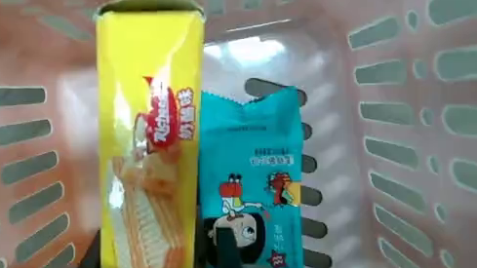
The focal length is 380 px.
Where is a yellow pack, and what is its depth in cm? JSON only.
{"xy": [150, 35], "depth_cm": 11.0}
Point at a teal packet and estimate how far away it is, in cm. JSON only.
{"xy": [252, 140], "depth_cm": 17.5}
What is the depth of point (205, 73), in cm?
20.7
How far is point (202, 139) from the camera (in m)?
0.180
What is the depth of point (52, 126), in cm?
19.7
